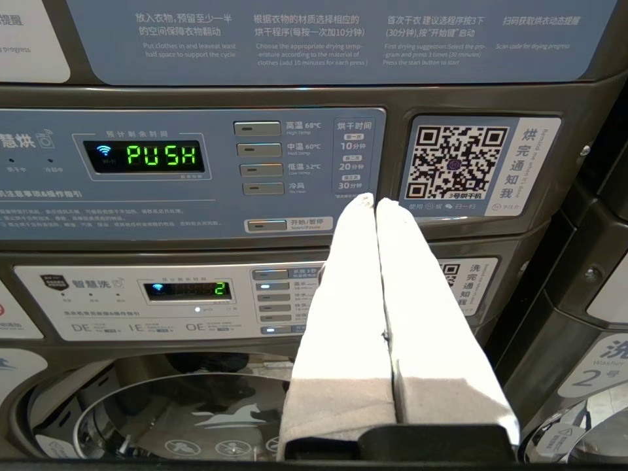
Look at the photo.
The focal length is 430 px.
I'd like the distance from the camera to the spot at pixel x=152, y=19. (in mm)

I'd estimate 219 mm.

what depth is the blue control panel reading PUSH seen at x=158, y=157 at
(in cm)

Looks like 27.3 cm.

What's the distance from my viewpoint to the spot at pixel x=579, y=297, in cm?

The camera is 42.8 cm from the spot at pixel x=579, y=297.

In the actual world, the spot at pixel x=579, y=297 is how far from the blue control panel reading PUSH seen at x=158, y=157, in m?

Somewhere around 0.419 m.

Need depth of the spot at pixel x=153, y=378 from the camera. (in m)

Roughly 0.493 m.

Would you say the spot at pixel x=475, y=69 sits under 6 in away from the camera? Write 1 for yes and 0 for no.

0

